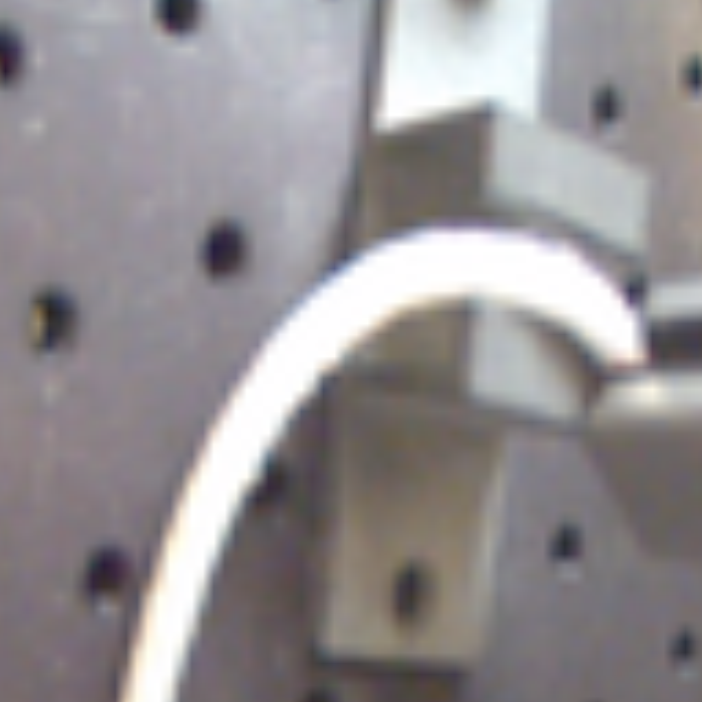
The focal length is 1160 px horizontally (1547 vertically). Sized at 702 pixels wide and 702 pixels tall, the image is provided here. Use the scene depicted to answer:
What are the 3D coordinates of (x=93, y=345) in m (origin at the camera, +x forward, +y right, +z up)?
(0.134, -0.030, 0.001)

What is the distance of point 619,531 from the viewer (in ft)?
0.60

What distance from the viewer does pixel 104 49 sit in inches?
5.28

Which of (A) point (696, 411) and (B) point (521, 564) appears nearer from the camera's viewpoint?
(A) point (696, 411)

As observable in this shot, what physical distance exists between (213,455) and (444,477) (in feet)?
0.13

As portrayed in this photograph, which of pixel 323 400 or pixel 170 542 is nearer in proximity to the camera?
pixel 170 542

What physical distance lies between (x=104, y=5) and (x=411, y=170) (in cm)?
4.1

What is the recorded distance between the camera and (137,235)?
137mm

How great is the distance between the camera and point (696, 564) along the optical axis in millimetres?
195

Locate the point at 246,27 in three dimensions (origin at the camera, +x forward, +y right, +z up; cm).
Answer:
(14.5, -1.3, 3.1)

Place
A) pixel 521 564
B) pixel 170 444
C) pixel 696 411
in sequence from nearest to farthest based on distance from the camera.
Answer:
pixel 696 411 → pixel 170 444 → pixel 521 564

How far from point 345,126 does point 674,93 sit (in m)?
0.07

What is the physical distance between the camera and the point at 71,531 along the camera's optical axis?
13.2 cm

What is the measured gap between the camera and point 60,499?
131 millimetres

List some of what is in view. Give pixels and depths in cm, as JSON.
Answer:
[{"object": "grey bracket", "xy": [455, 312], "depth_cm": 13.4}]

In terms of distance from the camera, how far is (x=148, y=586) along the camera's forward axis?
0.14 m

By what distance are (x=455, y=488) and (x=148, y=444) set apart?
0.147 ft

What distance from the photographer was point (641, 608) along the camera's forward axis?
187 mm
